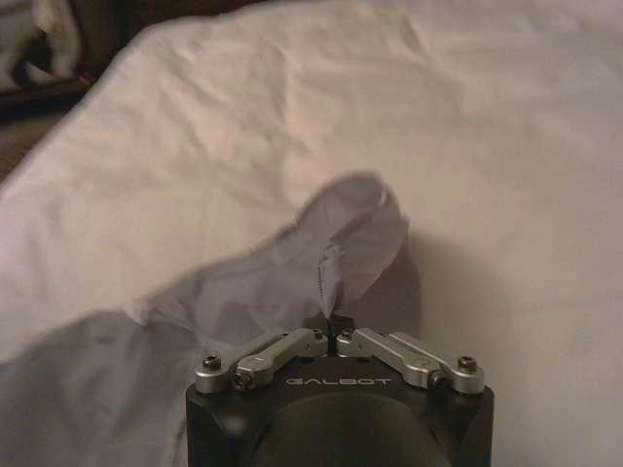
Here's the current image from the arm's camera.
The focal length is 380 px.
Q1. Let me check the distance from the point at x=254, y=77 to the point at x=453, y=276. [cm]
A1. 62.0

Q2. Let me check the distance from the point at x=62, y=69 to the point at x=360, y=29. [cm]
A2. 239.4

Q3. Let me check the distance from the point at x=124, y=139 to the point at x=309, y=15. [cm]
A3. 69.7

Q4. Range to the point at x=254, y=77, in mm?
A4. 784

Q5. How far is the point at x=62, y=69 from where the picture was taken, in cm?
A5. 245.9

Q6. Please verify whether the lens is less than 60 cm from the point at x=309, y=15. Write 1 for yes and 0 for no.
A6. 0

